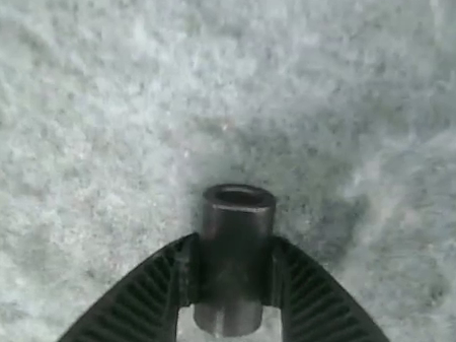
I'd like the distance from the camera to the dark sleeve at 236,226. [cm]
10.8 centimetres
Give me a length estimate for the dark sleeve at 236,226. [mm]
39 millimetres
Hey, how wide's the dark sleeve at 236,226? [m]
0.016 metres
